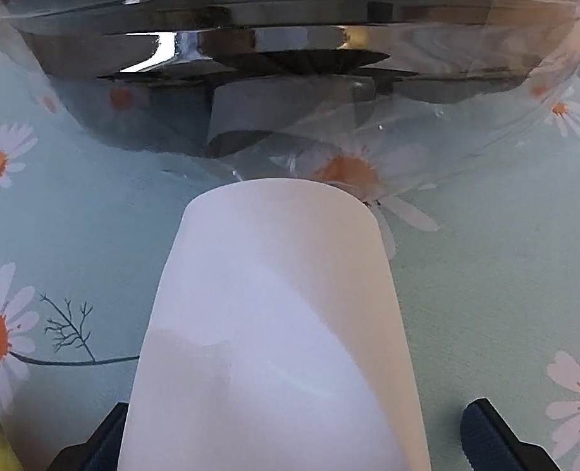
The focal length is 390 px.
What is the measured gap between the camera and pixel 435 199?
0.458 ft

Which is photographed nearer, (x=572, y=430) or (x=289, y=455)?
(x=289, y=455)

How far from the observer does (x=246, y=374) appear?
0.232ft

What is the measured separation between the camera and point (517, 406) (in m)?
0.103

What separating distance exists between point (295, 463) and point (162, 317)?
0.146 feet

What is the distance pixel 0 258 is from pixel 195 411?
134 mm

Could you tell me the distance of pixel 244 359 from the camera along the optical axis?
7.3 cm

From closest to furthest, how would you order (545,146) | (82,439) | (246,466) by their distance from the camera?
(246,466), (82,439), (545,146)

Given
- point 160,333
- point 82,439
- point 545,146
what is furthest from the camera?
point 545,146

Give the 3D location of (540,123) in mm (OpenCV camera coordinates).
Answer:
(123, -61, 161)

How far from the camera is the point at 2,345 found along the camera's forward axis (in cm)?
12.0

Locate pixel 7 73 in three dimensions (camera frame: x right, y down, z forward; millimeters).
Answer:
(-203, -130, 212)

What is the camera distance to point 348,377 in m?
0.069

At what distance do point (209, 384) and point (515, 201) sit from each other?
0.135 meters

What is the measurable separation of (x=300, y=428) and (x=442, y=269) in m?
0.084

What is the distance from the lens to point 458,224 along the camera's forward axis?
0.442 ft

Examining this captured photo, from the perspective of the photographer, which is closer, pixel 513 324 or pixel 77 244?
pixel 513 324

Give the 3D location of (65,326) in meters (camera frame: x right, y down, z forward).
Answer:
(-0.083, 0.030, 0.123)

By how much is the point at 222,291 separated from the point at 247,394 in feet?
0.073

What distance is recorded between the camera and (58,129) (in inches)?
6.73

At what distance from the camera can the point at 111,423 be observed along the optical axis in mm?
87

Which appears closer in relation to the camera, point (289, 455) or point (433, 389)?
point (289, 455)

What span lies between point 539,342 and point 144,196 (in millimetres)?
157
